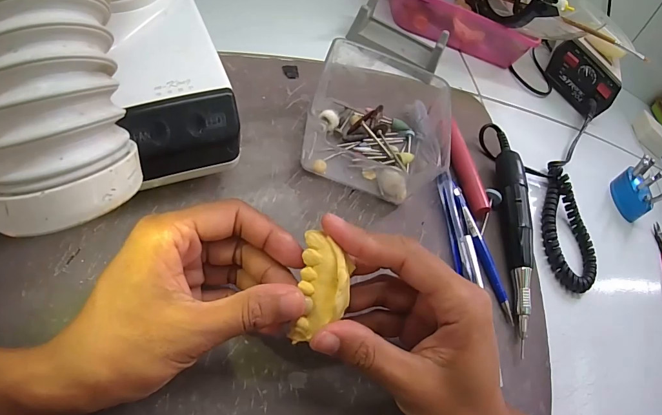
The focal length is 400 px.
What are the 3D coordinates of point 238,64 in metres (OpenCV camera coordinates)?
(-0.075, -0.127, 0.327)

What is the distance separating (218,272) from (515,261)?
0.746 ft

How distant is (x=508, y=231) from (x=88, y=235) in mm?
316

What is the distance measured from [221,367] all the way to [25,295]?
13.5cm

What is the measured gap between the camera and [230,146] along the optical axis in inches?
9.19

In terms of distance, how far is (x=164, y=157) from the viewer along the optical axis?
0.214 metres

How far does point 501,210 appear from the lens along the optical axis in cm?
32.1

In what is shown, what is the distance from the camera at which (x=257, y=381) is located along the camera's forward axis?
21.0 centimetres

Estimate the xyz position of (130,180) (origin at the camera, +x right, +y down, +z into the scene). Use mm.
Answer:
(-68, -11, 124)

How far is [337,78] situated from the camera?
0.318 metres

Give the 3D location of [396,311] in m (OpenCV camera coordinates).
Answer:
(0.039, 0.058, 0.220)

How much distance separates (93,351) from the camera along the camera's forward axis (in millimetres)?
134

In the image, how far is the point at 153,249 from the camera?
0.162m

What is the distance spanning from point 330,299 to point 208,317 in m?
0.057

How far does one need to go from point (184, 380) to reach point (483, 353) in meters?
0.163

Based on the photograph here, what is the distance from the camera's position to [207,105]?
0.218 m

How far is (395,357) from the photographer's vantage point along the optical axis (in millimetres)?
178
